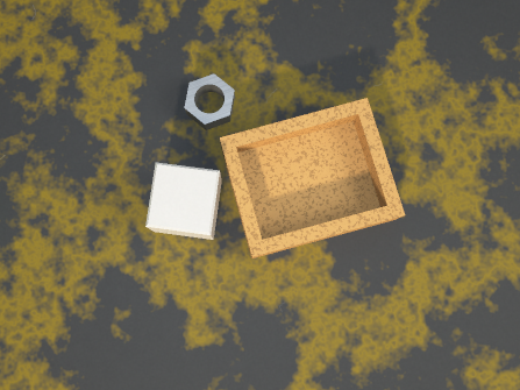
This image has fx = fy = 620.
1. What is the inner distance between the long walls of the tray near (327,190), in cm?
~5.1 cm.
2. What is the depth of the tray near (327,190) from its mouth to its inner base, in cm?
~1.5 cm.
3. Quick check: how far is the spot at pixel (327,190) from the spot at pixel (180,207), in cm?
~8.3 cm.
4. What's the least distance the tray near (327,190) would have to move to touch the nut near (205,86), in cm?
~1.2 cm.
